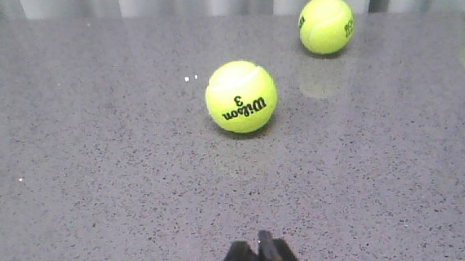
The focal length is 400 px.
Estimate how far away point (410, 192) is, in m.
0.34
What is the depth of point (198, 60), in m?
0.52
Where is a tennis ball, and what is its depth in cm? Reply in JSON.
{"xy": [242, 93], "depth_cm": 36.0}
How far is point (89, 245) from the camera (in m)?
0.31
